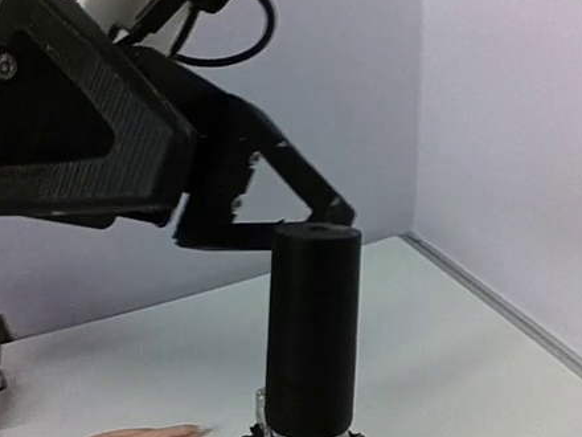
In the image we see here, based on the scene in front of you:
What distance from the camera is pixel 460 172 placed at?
722 mm

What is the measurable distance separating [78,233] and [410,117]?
21.98 inches

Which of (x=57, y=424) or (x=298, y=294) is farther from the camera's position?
(x=57, y=424)

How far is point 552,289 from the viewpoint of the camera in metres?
0.58

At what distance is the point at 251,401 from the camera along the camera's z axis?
502 mm

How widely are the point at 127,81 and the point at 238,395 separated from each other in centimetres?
49.2

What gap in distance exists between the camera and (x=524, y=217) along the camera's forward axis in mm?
607

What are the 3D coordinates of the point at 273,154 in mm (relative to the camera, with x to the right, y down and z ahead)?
(-7, -23, 166)

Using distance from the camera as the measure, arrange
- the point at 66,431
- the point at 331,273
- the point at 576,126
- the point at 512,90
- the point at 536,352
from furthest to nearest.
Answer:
1. the point at 512,90
2. the point at 536,352
3. the point at 576,126
4. the point at 66,431
5. the point at 331,273

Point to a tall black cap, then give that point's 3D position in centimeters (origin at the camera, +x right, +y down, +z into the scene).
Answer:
[311, 329], at (0.3, 1.8, 7.4)

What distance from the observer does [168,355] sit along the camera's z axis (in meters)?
0.57

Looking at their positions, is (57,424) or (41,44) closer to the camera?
(41,44)

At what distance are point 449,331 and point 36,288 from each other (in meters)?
0.60

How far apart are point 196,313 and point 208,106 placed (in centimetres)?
53.0

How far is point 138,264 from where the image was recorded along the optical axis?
66.2 centimetres

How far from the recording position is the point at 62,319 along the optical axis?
0.65 metres

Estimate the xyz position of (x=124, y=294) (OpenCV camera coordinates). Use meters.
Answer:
(-0.259, 0.118, 0.672)

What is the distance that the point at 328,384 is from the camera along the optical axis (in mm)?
75
